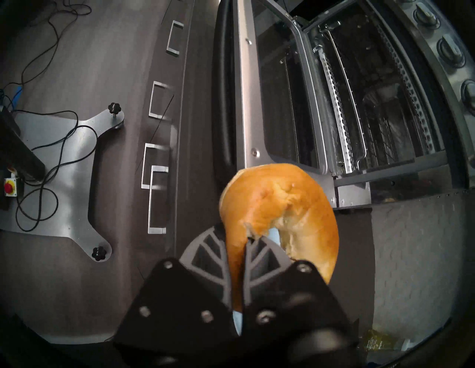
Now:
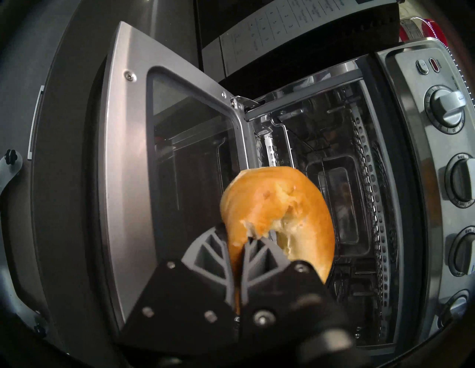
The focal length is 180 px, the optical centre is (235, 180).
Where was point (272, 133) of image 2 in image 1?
[324, 48]
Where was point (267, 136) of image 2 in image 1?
[321, 52]
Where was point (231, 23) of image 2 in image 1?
out of view
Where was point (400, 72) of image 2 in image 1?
out of view
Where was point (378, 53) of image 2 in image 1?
out of view
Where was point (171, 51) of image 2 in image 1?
out of view
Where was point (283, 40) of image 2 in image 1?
out of view
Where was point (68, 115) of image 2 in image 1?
[207, 12]
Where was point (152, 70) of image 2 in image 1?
out of view
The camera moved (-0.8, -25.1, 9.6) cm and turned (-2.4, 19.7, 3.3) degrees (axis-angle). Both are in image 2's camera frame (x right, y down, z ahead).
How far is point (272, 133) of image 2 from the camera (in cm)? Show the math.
In image 1: (324, 48)
Lens distortion: too large to triangulate
Estimated depth ≈ 31.8 cm
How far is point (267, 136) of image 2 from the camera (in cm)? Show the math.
In image 1: (321, 52)
Lens distortion: too large to triangulate
Estimated depth ≈ 32.0 cm
